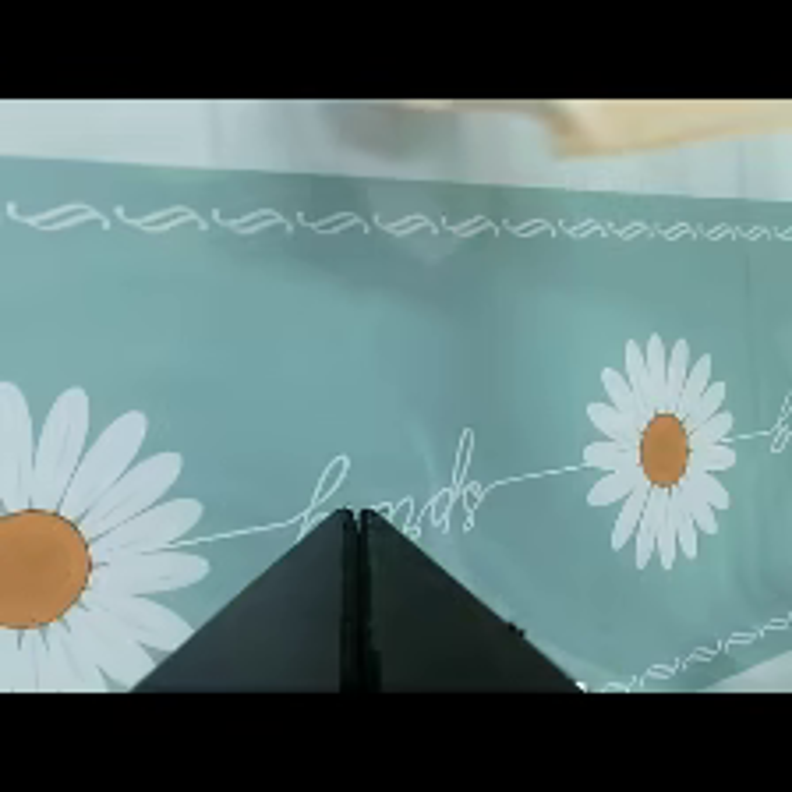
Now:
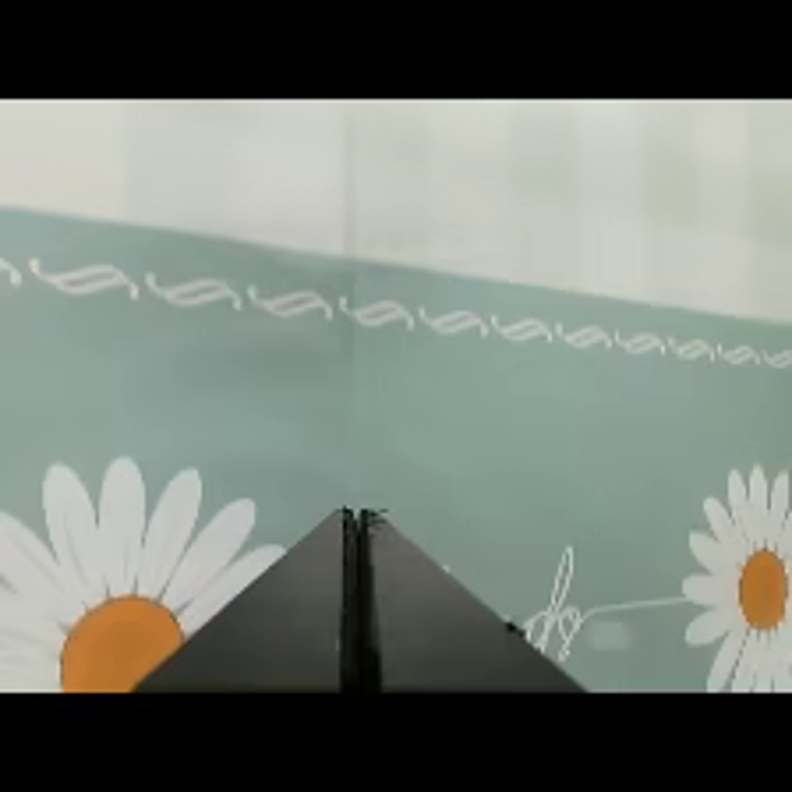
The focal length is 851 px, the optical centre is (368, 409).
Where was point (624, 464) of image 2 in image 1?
[518, 343]
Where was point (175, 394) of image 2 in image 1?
[50, 314]
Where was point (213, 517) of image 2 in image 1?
[106, 429]
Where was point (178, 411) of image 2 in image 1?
[56, 331]
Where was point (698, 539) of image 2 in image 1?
[596, 408]
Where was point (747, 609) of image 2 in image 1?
[649, 469]
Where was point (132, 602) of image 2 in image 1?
[29, 516]
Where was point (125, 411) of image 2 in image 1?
[1, 335]
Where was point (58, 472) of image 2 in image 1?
out of view
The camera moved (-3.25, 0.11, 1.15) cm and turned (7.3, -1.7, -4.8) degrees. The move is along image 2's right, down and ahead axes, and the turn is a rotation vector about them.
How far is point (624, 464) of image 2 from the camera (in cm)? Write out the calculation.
In image 1: (518, 343)
Lens distortion: small
With the camera's turn undone = (518, 343) rotated by (-7.3, 1.7, 4.8) degrees = (545, 465)
Disparity in x = 545 - 624 = -79 px
Pixels from centre = 545 - 368 = 177 px
Depth = (focal length * move right - pixels from centre * move ahead) / disparity = (851 * (-3.25) - 177 * 1.15) / (-79) = (-2765.75 - 203.55) / (-79) = -2969.3 / (-79) = 37.6 cm
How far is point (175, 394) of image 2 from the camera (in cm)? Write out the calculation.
In image 1: (50, 314)
Lens distortion: small
With the camera's turn undone = (50, 314) rotated by (-7.3, 1.7, 4.8) degrees = (85, 398)
Disparity in x = 85 - 175 = -90 px
Pixels from centre = 85 - 368 = -283 px
Depth = (focal length * move right - pixels from centre * move ahead) / disparity = (851 * (-3.25) - (-283) * 1.15) / (-90) = (-2765.75 - (-325.45)) / (-90) = -2440.3 / (-90) = 27.1 cm
